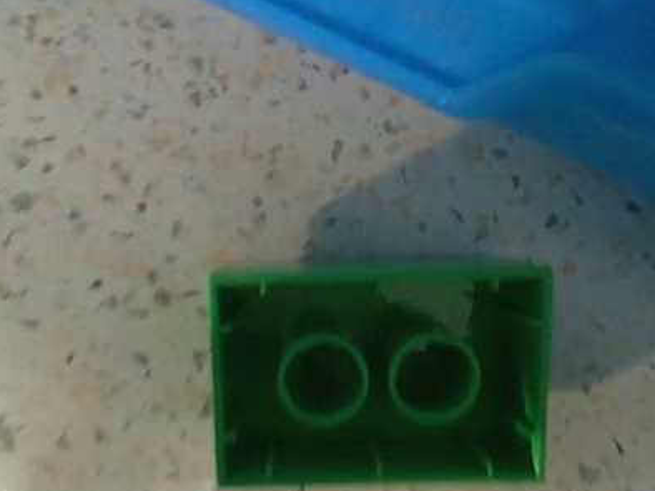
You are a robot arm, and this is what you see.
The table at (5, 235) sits four inches from the camera.
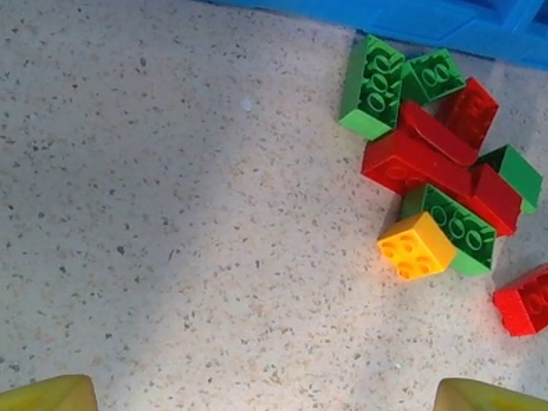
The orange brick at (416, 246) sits twelve inches from the camera.
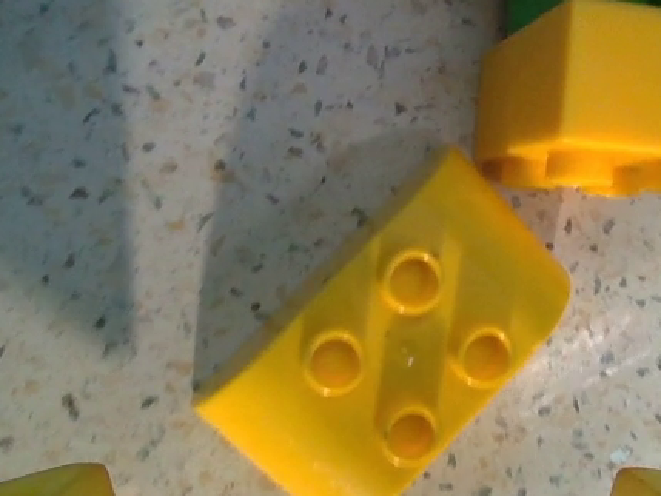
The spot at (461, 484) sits four inches from the camera.
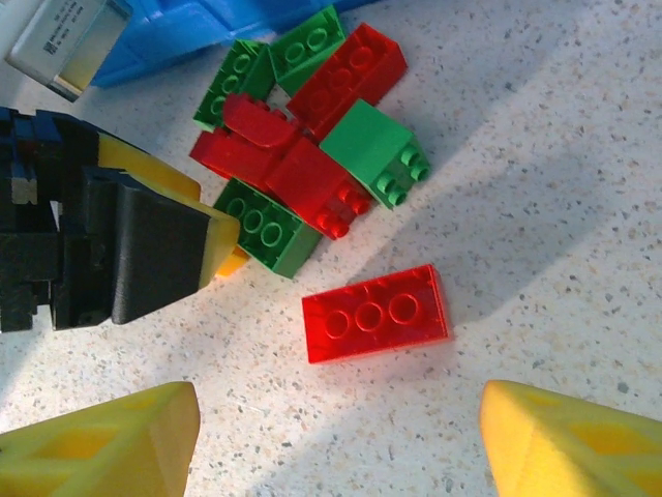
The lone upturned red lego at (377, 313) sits seven inches from the camera.
